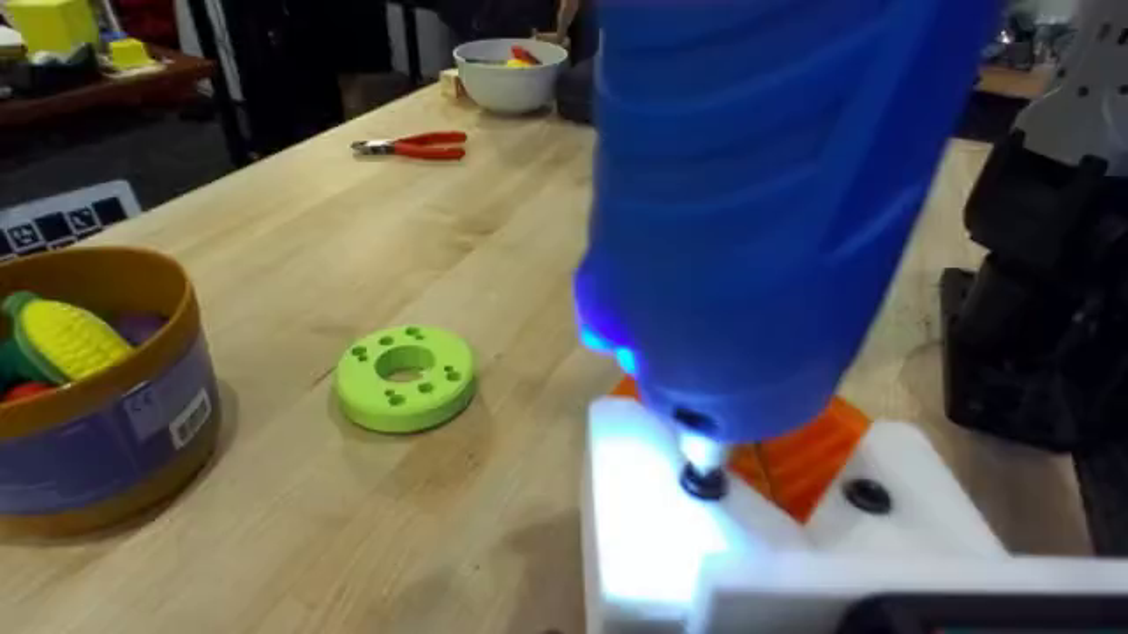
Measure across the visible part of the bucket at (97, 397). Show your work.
Physical size ~ 15.7 cm
Opposite edges: (111, 247), (111, 525)
Apparent size = 525 - 247 = 278 px
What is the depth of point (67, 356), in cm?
31.1
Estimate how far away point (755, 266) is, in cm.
9.9
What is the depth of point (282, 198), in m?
0.65
